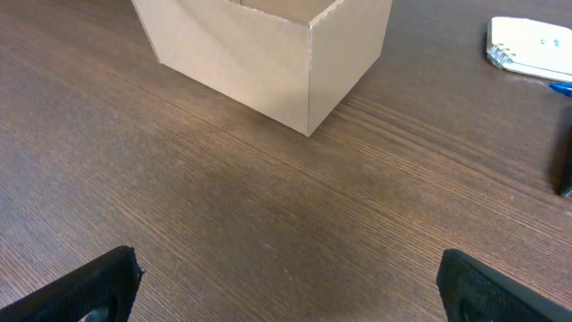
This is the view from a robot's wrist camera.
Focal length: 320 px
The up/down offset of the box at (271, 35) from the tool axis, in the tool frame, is 52 millimetres up.
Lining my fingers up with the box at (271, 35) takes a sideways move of 13 millimetres left.
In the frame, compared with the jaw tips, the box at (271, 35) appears higher.
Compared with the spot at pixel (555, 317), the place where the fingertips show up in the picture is higher.
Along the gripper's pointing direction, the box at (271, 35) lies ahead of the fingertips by 145 millimetres.
